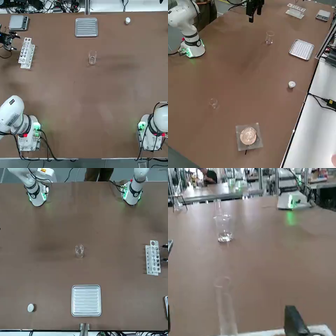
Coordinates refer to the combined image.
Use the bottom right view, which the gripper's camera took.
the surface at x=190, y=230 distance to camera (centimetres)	101.7
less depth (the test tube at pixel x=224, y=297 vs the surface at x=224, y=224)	test tube at pixel x=224, y=297
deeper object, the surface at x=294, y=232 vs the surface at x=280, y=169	surface at x=280, y=169
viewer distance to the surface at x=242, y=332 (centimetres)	36.5
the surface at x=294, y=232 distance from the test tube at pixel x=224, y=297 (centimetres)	72.9
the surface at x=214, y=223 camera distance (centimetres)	110.5
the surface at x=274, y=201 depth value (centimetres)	167.8
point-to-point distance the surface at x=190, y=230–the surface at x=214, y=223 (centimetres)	14.9
